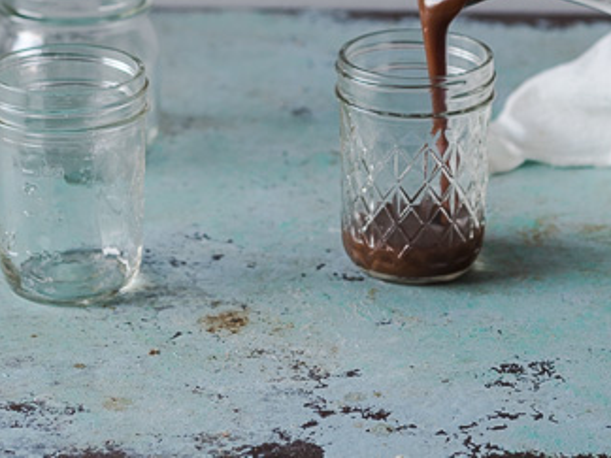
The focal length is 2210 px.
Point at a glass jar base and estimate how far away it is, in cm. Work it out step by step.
Location: (70, 276)
Endpoints: (6, 278), (136, 272)
Size in the image = sqrt((136 - 6)^2 + (278 - 272)^2) = 130 px
True size ≈ 5.5 cm
Distance from the camera = focal length * true size / size in the image = 2210 * 5.5 / 130 = 93.5 cm
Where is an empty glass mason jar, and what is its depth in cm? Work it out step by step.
Location: (68, 170)
Endpoints: (65, 46), (70, 302)
Size in the image = sqrt((70 - 65)^2 + (302 - 46)^2) = 256 px
True size ≈ 10.9 cm
Distance from the camera = focal length * true size / size in the image = 2210 * 10.9 / 256 = 94.1 cm
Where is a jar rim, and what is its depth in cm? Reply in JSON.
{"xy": [65, 89], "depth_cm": 96.0}
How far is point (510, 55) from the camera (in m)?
1.216
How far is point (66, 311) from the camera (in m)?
0.919
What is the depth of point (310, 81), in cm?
117.6
